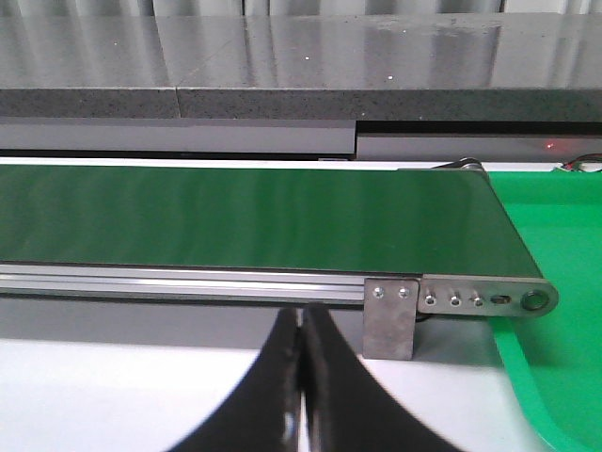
How far must you still advance to be level with the green tray near (x=550, y=353)? Round it. Spell it out. Seventeen centimetres.
Up or down in my own frame, to aim at the green tray near (x=550, y=353)? Down.
Estimate the left/right move needed to align the gripper with the green tray near (x=550, y=353). Round it. Spell it out. Seventeen centimetres to the right.
